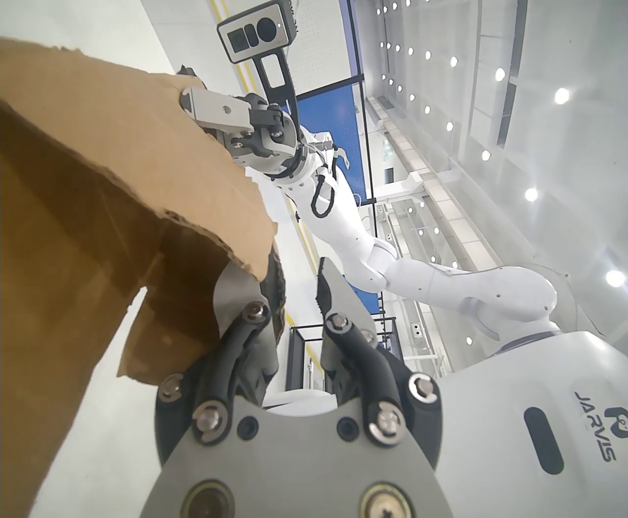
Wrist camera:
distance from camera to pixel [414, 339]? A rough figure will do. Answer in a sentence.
Pixel [414, 339] appears at a camera distance of 17 feet.
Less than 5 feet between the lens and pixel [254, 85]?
no
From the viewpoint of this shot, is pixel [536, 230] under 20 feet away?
yes
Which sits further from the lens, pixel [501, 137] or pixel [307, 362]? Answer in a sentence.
Between pixel [307, 362] and pixel [501, 137], the greater distance from the camera belongs to pixel [501, 137].
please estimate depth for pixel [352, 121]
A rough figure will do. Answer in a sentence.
Pixel [352, 121] sits 9 feet from the camera.
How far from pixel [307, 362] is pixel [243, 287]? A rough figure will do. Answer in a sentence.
Pixel [243, 287] and pixel [307, 362] sit about 10 feet from each other.
